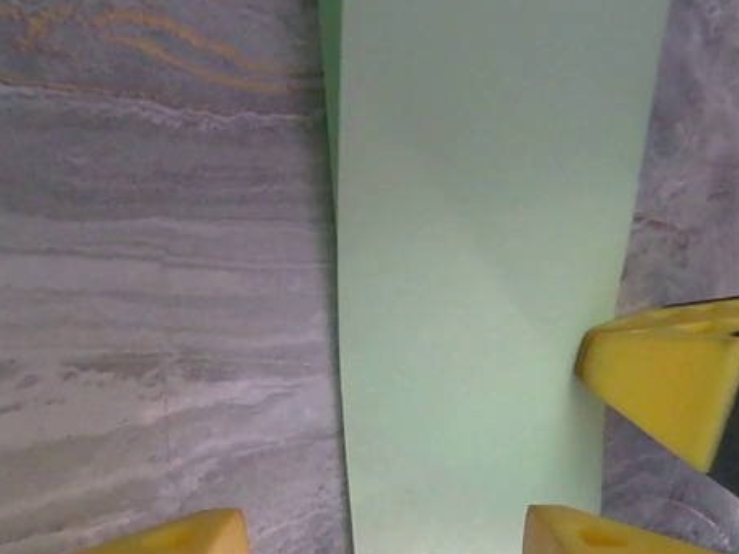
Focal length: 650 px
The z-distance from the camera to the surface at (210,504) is 0.110 m.
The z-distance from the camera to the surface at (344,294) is 0.119 m.
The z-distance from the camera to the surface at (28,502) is 0.090 m.
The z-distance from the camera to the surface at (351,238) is 0.117 m.
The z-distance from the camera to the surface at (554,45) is 0.142 m.
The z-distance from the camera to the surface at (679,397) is 0.157 m.
